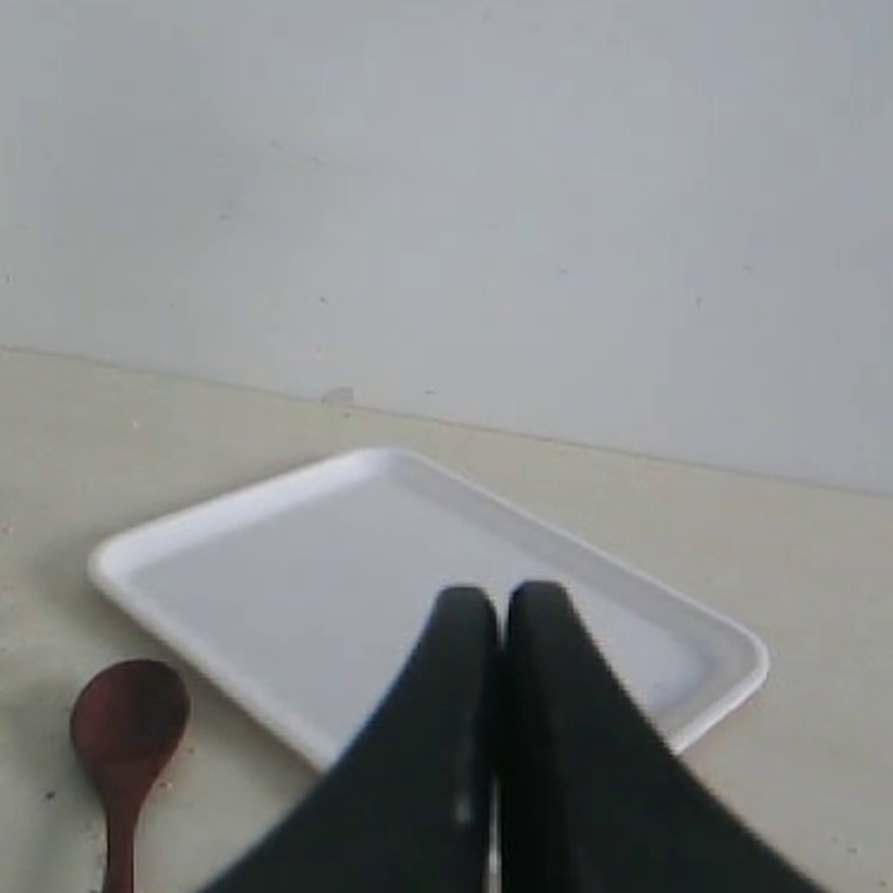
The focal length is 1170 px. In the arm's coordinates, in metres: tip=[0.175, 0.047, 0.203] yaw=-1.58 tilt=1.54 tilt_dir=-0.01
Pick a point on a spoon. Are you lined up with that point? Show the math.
Spoon: pixel (130, 712)
Where the gripper would land, going straight down: below the image
Offset right in the image ≈ -0.119 m
Offset up in the image ≈ 0.254 m
Image right, in the arm's axes = (cos(yaw), sin(yaw)) = (cos(-1.58), sin(-1.58)) = (-0.009, -1.000)
Image up, in the arm's axes = (-sin(yaw), cos(yaw)) = (1.000, -0.009)
Move = offset right × image right + offset up × image up = -0.119 × (-0.009, -1.000) + 0.254 × (1.000, -0.009) = (0.255, 0.117) m
Goal = tip + move = (0.175, 0.047) + (0.255, 0.117) = (0.430, 0.164) m
Length of the move = √(0.255² + 0.117²) = 0.281 m
Lined up (within 0.02 m)? 0.281 ≥ 0.02, so no
